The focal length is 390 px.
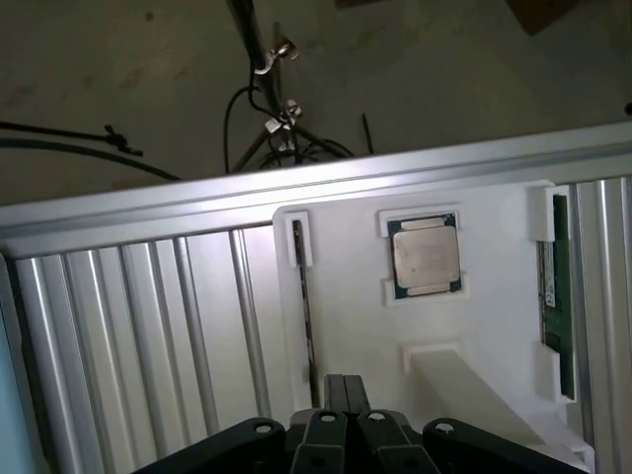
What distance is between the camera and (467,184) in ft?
0.887

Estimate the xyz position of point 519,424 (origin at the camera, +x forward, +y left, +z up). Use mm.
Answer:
(170, -91, -81)

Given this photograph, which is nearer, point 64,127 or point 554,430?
point 554,430

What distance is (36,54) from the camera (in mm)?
1077

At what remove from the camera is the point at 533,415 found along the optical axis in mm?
278

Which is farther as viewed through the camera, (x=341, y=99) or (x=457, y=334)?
(x=341, y=99)

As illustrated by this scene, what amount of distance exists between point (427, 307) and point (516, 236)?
0.079 metres

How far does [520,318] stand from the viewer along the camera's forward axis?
27.2 centimetres

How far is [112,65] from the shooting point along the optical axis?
1082mm

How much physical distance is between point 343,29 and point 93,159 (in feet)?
2.609

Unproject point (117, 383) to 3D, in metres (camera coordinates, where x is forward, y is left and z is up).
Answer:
(0.277, 0.142, -0.102)

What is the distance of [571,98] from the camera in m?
1.112

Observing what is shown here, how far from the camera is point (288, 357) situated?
27.7cm

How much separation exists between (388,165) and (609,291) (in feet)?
0.618

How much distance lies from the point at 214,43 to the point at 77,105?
0.425m

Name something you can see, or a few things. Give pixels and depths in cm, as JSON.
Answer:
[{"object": "ram", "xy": [553, 297], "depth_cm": 25.7}, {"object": "processor chip", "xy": [425, 257], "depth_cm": 25.4}, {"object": "white holder", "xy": [346, 286], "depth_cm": 26.7}]

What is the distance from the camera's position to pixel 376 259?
26.6cm
